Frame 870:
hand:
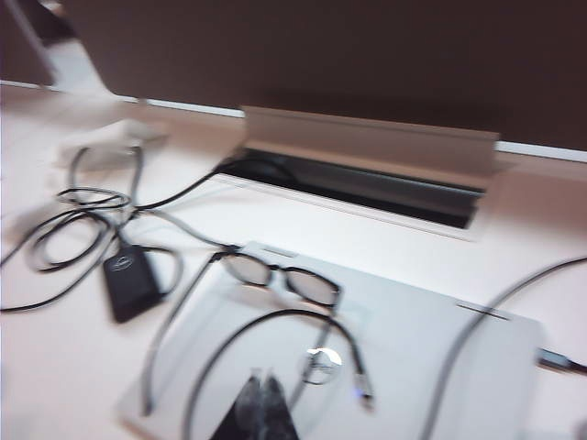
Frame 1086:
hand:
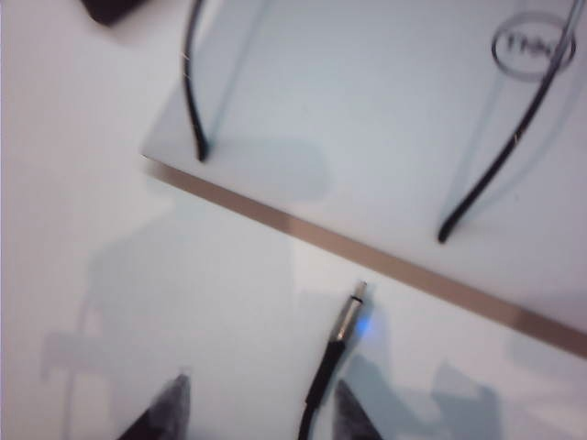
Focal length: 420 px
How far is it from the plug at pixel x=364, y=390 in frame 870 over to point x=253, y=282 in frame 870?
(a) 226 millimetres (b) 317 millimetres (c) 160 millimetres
c
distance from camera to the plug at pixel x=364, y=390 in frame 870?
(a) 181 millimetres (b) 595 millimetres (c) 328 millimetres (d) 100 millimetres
c
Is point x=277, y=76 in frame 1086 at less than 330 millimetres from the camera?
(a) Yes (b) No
a
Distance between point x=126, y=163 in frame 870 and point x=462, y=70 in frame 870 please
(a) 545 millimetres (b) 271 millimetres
a
